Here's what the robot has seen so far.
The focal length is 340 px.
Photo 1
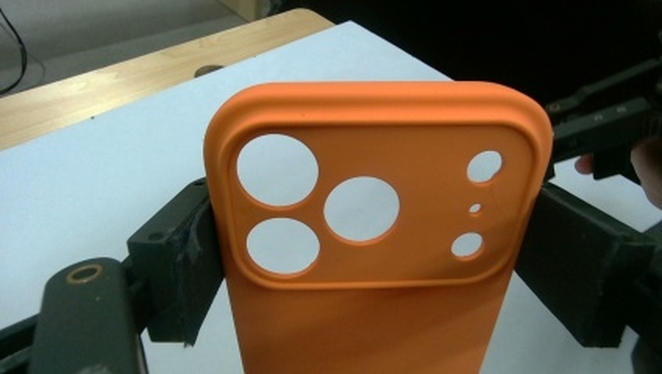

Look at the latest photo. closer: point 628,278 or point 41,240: Point 628,278
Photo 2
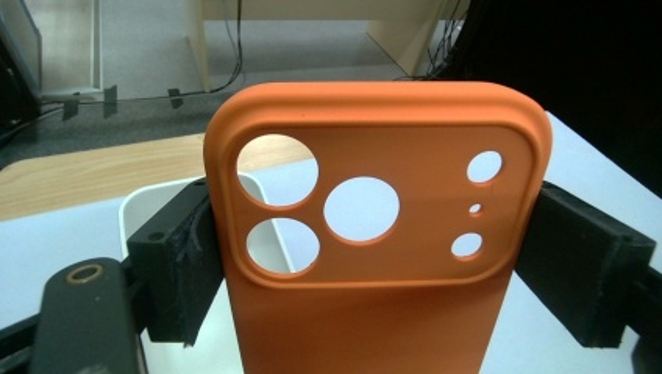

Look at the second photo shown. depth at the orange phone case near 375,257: 3.4 in
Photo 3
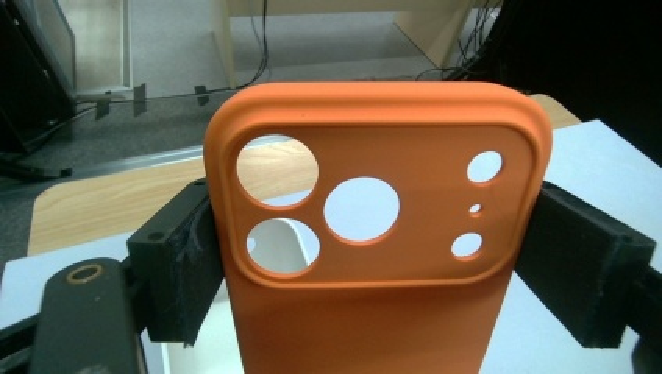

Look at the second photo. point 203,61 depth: 59.3 in
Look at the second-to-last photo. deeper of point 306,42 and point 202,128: Point 306,42
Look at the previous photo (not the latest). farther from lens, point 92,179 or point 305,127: Point 92,179
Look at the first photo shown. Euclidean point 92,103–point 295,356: 15.5 in
